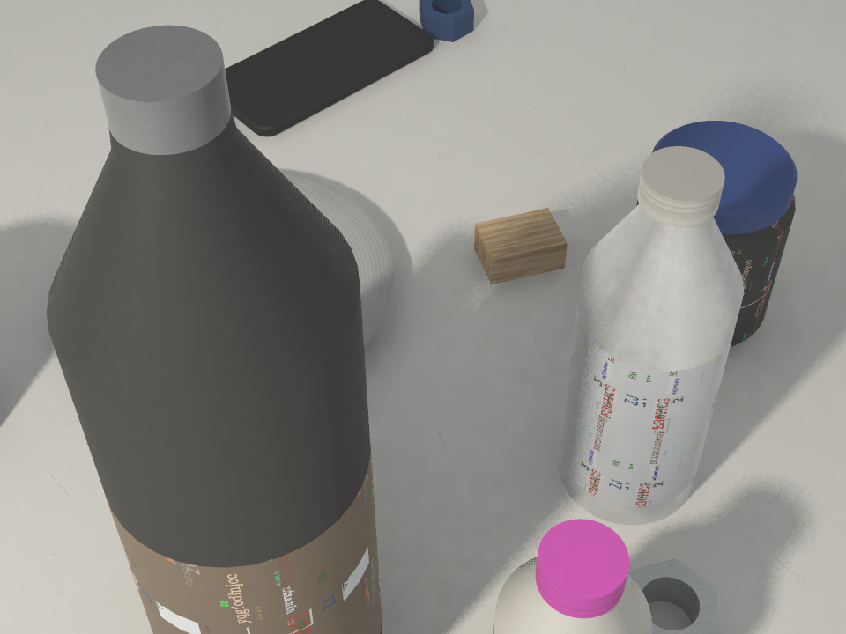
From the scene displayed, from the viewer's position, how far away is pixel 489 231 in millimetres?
676

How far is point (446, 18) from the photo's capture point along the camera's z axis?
811 millimetres

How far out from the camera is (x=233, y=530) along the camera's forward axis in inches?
14.55

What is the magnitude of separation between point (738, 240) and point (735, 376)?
0.083m

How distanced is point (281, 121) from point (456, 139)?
0.106m

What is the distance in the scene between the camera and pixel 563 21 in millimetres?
837

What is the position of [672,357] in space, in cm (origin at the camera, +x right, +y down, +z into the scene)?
(9.7, 1.5, 48.6)

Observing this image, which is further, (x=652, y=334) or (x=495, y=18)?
(x=495, y=18)

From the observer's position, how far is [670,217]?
0.455 m

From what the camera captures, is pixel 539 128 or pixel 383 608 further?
pixel 539 128

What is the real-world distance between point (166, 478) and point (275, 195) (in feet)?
0.286

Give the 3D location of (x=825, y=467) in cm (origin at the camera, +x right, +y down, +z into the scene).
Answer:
(19.1, 7.1, 59.5)

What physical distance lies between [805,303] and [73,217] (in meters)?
0.407

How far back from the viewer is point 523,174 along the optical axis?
0.735 metres

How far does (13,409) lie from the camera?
0.622m

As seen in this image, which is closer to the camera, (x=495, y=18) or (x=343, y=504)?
(x=343, y=504)

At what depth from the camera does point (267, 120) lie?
2.485 ft
